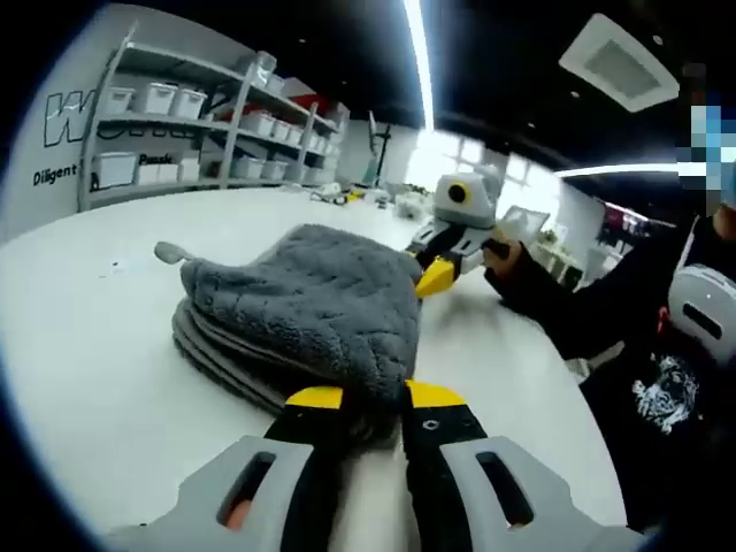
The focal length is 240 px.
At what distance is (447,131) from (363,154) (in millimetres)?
2141

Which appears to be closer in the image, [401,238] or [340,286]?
[340,286]

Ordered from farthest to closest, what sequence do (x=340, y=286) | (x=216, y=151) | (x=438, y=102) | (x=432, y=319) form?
(x=438, y=102), (x=216, y=151), (x=432, y=319), (x=340, y=286)

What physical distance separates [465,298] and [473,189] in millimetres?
177

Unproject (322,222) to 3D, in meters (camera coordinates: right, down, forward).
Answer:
(-0.136, -0.144, 0.643)

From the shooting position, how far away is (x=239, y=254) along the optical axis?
0.320 metres

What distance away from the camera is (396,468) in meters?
0.103

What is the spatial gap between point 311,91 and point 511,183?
492.1cm

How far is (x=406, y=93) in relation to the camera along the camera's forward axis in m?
3.746

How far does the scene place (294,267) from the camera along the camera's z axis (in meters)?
0.177

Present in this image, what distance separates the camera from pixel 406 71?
292.0 centimetres

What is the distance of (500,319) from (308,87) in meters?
5.068

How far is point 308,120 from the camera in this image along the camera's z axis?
3.014m

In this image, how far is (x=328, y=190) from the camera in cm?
113.1

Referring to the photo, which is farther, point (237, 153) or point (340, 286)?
point (237, 153)

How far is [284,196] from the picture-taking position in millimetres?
1062

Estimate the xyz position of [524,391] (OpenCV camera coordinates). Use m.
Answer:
(0.141, 0.107, 0.177)

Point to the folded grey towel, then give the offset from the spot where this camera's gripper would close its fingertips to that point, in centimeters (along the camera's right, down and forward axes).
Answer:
[312,305], offset (-3.0, -3.5, 0.2)
